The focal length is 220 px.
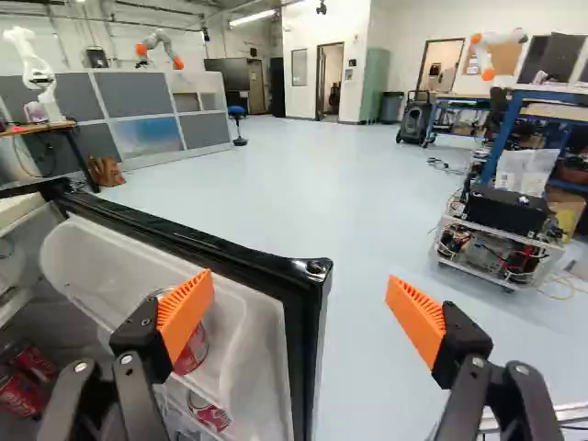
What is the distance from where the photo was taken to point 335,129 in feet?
20.524

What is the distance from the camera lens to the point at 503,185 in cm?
126.1

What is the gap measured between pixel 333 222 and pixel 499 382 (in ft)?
5.909

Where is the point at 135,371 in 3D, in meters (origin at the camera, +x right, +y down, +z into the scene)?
(-0.074, 0.062, 0.095)

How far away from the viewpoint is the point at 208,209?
2103 mm

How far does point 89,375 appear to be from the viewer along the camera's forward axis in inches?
3.66

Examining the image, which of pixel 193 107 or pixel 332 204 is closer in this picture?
pixel 332 204

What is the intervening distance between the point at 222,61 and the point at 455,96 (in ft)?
24.953

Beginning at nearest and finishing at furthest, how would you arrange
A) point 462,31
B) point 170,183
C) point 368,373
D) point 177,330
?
point 177,330
point 368,373
point 170,183
point 462,31

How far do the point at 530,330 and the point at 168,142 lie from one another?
4331 mm

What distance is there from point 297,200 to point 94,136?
272.0 cm

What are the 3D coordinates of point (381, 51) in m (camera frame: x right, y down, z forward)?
(2.277, -5.229, 6.315)

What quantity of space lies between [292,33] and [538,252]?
8.852m

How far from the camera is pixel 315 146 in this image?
4405 millimetres

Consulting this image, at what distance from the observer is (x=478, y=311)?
1112mm

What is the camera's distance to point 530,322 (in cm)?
105.9

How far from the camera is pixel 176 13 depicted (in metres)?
6.513

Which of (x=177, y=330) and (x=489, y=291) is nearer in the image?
(x=177, y=330)

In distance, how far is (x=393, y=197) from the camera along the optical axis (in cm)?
231.5

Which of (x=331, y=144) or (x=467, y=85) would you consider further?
(x=467, y=85)

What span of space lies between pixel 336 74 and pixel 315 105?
3.564ft

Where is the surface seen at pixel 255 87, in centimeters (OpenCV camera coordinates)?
(-186.8, -556.9, 847.8)

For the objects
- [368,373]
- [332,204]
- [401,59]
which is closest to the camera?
[368,373]
